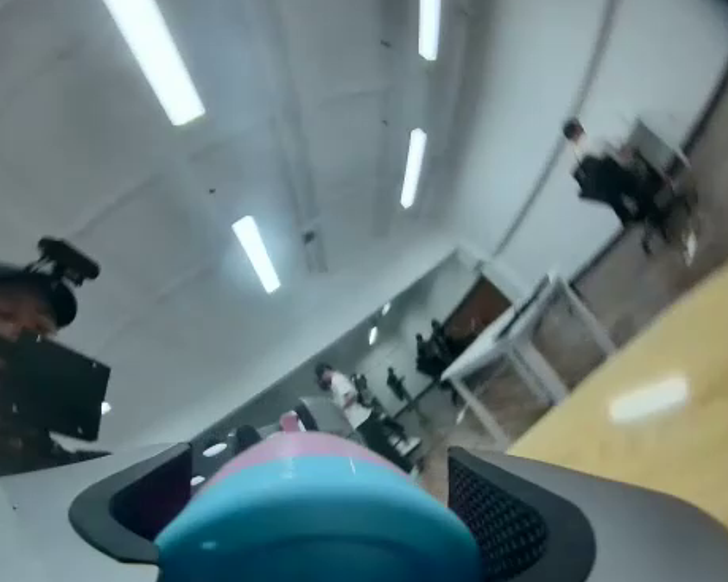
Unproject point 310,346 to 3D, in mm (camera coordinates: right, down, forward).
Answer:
(-1068, 1109, 4592)

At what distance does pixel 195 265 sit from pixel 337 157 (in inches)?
114.89

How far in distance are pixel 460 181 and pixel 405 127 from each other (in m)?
1.96

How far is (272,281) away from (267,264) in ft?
1.30

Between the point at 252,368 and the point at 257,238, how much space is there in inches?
107.75

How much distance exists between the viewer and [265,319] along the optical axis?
4878 millimetres

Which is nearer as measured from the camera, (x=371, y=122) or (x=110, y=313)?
(x=110, y=313)

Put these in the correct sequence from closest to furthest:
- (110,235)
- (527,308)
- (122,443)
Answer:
(527,308), (110,235), (122,443)

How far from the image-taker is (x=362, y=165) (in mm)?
4341

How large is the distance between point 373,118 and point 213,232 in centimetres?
323.2

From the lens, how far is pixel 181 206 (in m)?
2.56

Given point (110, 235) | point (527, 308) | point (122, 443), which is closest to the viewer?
point (527, 308)

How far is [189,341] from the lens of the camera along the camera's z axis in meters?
3.90

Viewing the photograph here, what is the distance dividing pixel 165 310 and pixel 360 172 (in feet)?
14.21

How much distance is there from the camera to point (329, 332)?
4807 mm

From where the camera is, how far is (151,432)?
3.08m

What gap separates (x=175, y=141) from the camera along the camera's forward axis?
6.679ft

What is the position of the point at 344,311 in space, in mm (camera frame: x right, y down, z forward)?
(-401, 438, 5105)

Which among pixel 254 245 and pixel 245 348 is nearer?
pixel 254 245

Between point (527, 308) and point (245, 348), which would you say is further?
point (245, 348)

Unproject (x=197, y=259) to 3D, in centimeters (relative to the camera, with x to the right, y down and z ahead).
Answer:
(-257.5, -58.7, 320.3)

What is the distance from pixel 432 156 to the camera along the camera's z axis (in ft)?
17.55

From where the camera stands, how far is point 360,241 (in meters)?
5.95
